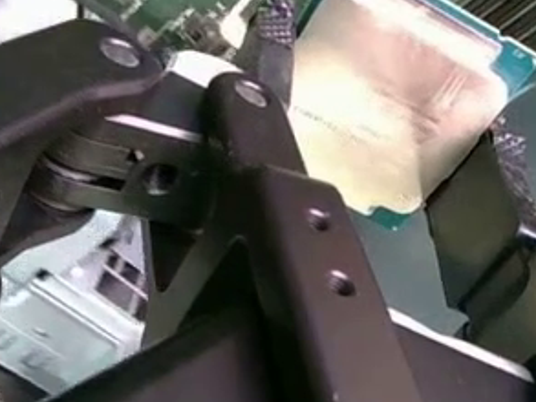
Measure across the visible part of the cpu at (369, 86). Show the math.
Actual size ≈ 4.2 cm
Edges: (295, 43), (470, 145)
Size in the image = √((470 - 295)² + (145 - 43)²) = 203 px
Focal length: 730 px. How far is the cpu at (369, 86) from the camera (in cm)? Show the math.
Distance from the camera = focal length × actual size / size in the image = 730 × 4.2 / 203 = 15.1 cm
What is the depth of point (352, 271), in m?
0.081
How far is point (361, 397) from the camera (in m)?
0.066
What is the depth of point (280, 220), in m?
0.083
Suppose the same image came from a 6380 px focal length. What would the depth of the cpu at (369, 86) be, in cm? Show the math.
Distance from the camera = focal length × actual size / size in the image = 6380 × 4.2 / 203 = 132.0 cm
